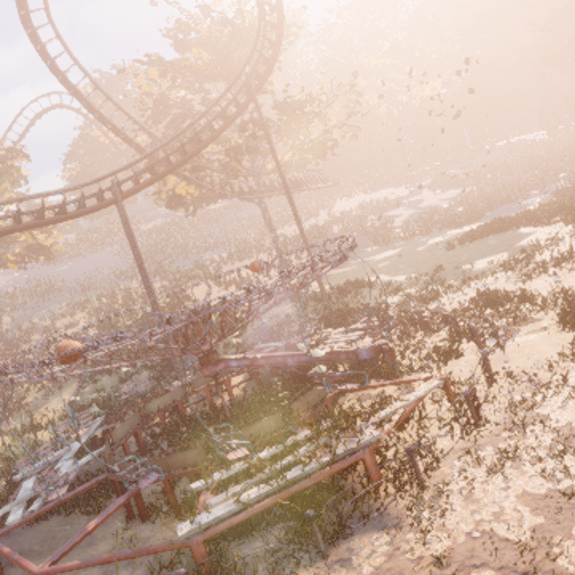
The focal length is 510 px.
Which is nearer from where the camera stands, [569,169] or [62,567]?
[62,567]

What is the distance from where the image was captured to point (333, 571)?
7.80 metres

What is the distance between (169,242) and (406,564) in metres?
59.1

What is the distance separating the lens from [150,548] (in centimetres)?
894

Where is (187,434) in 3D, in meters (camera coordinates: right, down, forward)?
(-3.14, 4.43, 16.68)

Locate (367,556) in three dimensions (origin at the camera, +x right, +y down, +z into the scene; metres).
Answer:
(1.14, 3.75, 7.82)

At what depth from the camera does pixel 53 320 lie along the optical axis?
44040mm

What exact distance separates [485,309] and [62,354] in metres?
13.1

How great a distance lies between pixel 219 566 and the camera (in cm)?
852

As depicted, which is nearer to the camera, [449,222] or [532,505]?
[532,505]

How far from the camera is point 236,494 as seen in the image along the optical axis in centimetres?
959

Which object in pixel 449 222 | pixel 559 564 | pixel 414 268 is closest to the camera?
pixel 559 564

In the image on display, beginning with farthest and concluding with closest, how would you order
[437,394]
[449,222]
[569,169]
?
1. [569,169]
2. [449,222]
3. [437,394]

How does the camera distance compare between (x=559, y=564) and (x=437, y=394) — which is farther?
(x=437, y=394)

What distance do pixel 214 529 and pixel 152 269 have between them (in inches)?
1824

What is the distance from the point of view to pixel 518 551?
6.91 m

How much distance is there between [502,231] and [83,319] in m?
33.1

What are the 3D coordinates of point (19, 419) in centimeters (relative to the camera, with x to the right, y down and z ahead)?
(-1398, 665, 2780)

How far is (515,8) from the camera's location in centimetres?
7190

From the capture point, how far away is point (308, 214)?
2216 inches

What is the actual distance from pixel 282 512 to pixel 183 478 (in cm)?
457

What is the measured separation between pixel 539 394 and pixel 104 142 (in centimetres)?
7750

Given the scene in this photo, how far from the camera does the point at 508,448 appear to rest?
914 centimetres
